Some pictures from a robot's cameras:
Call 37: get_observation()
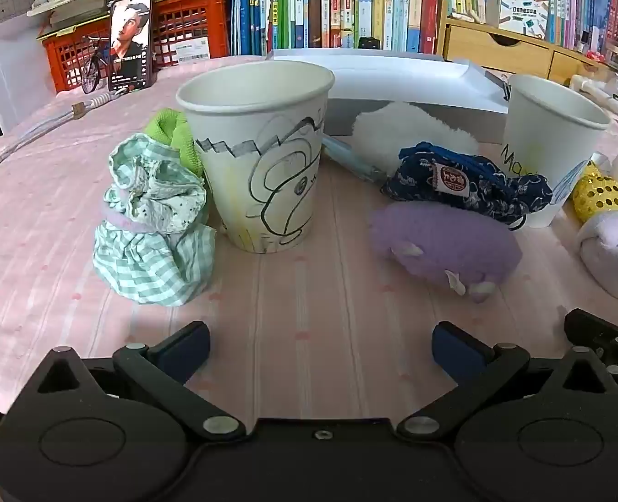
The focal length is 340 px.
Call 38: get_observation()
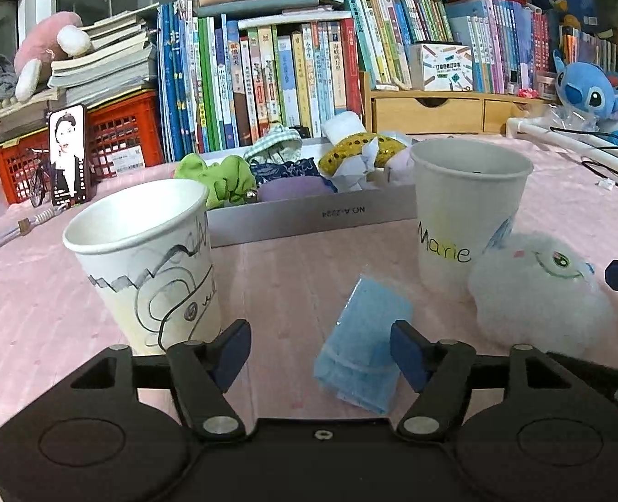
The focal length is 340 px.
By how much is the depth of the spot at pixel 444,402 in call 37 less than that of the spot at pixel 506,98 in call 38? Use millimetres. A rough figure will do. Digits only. 513
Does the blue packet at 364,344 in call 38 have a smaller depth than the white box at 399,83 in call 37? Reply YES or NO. YES
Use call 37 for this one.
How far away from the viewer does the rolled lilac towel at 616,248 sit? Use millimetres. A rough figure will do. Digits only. 142
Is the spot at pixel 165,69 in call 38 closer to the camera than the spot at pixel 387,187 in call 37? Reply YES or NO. NO
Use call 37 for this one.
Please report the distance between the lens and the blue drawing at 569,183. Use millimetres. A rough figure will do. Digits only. 171
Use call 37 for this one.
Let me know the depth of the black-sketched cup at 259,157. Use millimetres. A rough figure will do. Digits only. 141
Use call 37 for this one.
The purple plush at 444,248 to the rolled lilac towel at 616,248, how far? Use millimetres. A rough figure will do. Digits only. 125
